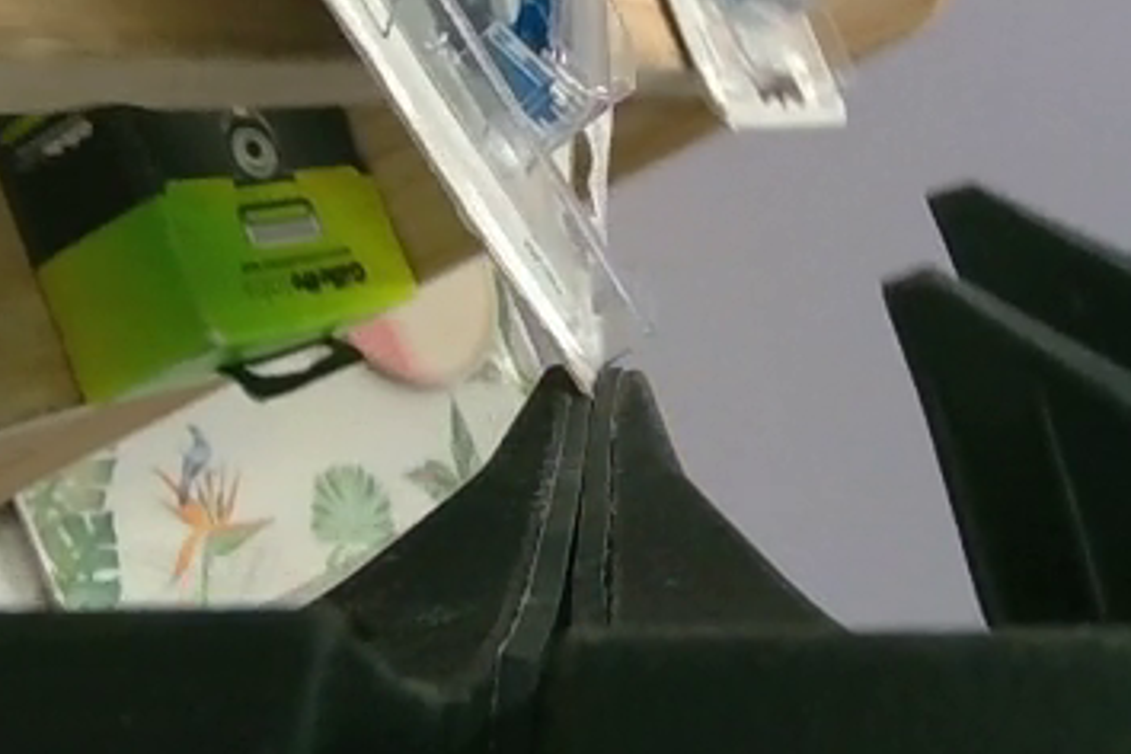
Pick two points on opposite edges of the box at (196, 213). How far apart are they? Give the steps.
Physical size ≈ 10.5 cm
Opposite edges: (41, 271), (355, 154)
Apparent size = √((355 - 41)² + (271 - 154)²) = 335 px
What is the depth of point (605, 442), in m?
0.114
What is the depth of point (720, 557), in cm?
8.8
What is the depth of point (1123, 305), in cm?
30.4
